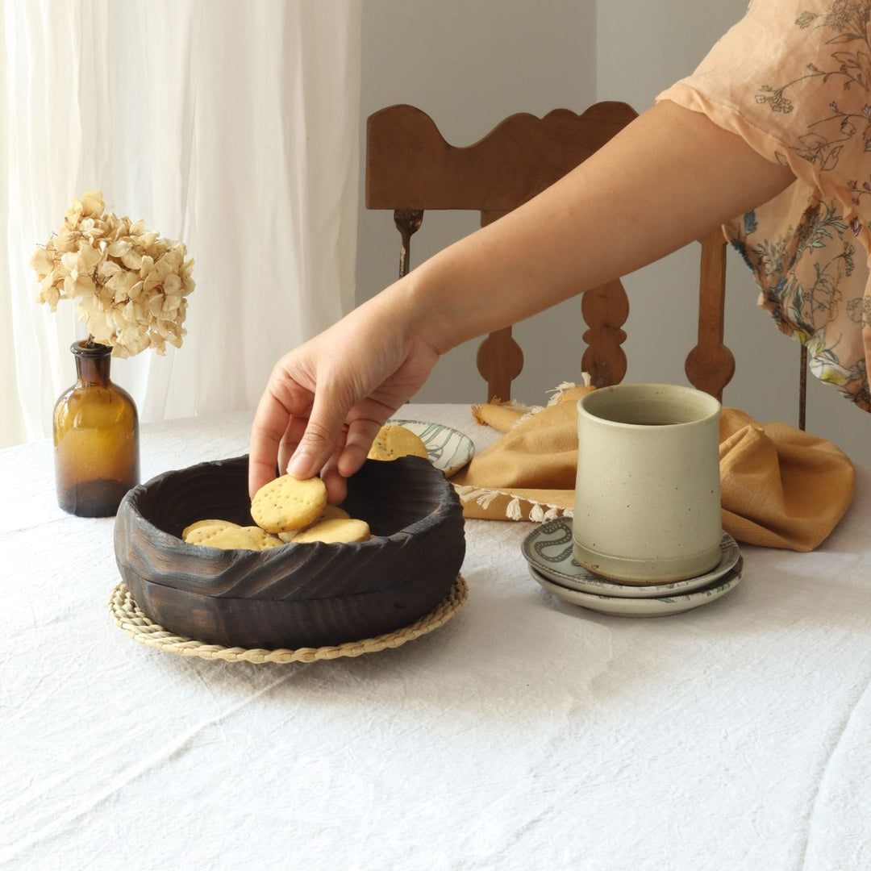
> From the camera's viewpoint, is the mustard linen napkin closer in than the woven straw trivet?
no
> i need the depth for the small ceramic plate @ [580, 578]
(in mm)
1046 millimetres
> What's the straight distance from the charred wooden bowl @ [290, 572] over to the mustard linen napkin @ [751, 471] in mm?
380 millimetres
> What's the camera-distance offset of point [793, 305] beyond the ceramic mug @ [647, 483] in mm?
252 millimetres
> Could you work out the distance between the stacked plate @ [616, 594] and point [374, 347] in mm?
227 millimetres
